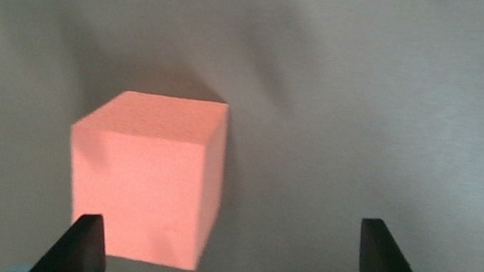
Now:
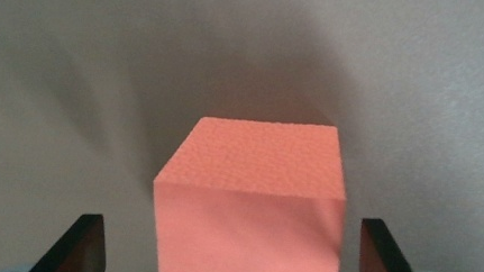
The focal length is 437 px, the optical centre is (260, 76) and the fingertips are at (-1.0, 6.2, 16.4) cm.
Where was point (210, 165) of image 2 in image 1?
[118, 120]
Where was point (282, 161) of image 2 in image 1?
[173, 121]
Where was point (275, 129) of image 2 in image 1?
[179, 102]
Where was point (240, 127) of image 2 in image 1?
[153, 99]
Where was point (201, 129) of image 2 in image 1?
[121, 98]
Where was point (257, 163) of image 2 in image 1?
[153, 121]
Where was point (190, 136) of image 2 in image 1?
[111, 102]
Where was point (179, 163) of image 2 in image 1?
[94, 117]
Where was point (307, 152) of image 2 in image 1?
[195, 117]
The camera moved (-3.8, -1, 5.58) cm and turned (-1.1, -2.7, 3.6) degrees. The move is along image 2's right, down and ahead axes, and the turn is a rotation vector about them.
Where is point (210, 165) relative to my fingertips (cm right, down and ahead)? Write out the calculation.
In image 1: (118, 120)
Lens distortion: small
Without the rotation = (118, 120) rotated by (1.1, 2.7, -3.6) degrees = (143, 119)
Disparity in x = 143 - 210 = -67 px
Pixels from centre = 143 - 260 = -117 px
Depth = (focal length * move right - pixels from centre * move ahead) / disparity = (437 * (-3.8) - (-117) * 5.58) / (-67) = (-1660.6 - (-652.86)) / (-67) = -1007.74 / (-67) = 15.0 cm
Right of the camera = (x - centre x) * depth / focal length = (210 - 260) * 15.0 / 437 = -1.7 cm
Down from the camera = (y - centre y) * depth / focal length = (165 - 76) * 15.0 / 437 = 3.1 cm
Offset = (right, down, depth) - fingertips = (-1.7, 3.1, 15.0) - (-1.0, 6.2, 16.4) = (-0.7, -3.1, -1.4) cm
Between the fingers? no
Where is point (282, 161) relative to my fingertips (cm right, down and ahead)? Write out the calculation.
In image 1: (173, 121)
Lens distortion: small
Without the rotation = (173, 121) rotated by (1.1, 2.7, -3.6) degrees = (197, 117)
Disparity in x = 197 - 282 = -85 px
Pixels from centre = 197 - 260 = -63 px
Depth = (focal length * move right - pixels from centre * move ahead) / disparity = (437 * (-3.8) - (-63) * 5.58) / (-85) = (-1660.6 - (-351.54)) / (-85) = -1309.06 / (-85) = 15.4 cm
Right of the camera = (x - centre x) * depth / focal length = (282 - 260) * 15.4 / 437 = 0.8 cm
Down from the camera = (y - centre y) * depth / focal length = (161 - 76) * 15.4 / 437 = 3.0 cm
Offset = (right, down, depth) - fingertips = (0.8, 3.0, 15.4) - (-1.0, 6.2, 16.4) = (1.8, -3.2, -1.0) cm
Between the fingers? no
